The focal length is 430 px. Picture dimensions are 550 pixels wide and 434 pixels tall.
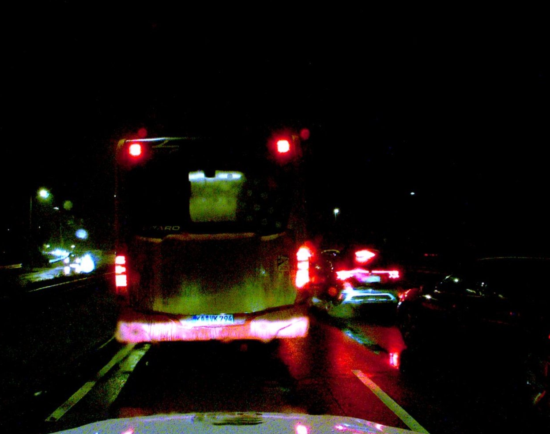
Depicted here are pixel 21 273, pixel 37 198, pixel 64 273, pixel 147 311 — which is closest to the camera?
pixel 147 311

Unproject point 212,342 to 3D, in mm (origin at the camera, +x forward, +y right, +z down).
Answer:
(5253, -789, 1565)

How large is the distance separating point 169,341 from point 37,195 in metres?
52.8

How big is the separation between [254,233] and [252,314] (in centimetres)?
102

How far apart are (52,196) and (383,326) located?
64.1 m

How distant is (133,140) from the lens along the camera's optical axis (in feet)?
17.8

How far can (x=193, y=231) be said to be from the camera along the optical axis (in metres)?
5.41

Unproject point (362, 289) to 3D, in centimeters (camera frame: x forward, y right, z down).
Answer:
(1024, 202, 169)

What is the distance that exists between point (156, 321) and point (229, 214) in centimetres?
165

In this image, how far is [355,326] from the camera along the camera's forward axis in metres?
8.59

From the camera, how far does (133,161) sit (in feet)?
17.6

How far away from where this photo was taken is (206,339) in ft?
17.3

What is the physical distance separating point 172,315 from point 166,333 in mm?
242

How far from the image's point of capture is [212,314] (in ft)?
17.6

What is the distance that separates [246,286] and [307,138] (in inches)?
80.6

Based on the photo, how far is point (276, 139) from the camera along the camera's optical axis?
5.75m

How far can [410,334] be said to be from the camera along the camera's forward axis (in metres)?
6.78

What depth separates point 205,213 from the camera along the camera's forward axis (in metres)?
5.43

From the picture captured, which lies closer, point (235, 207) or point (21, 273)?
point (235, 207)

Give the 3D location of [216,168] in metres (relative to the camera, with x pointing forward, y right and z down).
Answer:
(5.52, -0.77, -0.61)

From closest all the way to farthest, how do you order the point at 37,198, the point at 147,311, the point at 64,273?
the point at 147,311
the point at 64,273
the point at 37,198

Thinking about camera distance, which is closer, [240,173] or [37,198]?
[240,173]

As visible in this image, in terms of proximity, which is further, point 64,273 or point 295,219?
point 64,273
